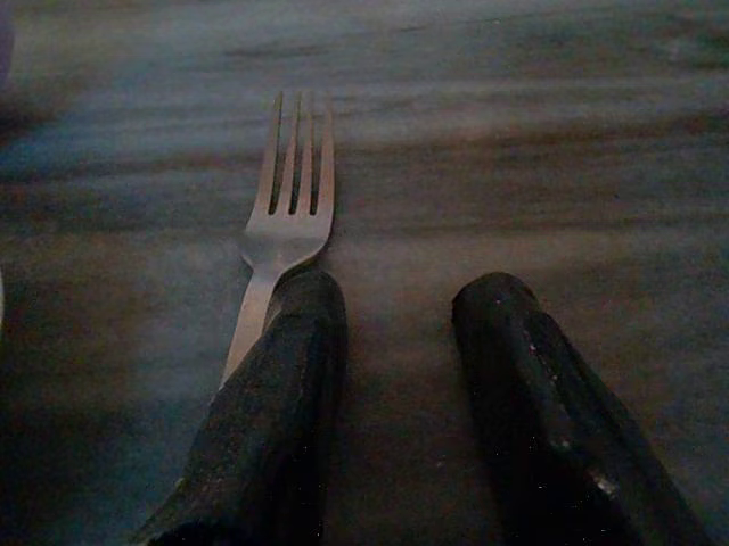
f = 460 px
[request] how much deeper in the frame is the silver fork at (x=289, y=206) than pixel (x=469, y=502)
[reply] 4.6 cm
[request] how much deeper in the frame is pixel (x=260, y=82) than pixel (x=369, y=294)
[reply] 6.4 cm
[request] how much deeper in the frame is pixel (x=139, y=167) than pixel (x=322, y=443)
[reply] 7.2 cm
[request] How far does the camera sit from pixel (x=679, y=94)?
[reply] 15.1 cm
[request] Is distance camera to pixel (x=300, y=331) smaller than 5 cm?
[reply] no
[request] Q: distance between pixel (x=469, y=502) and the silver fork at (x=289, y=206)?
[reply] 8.4 cm
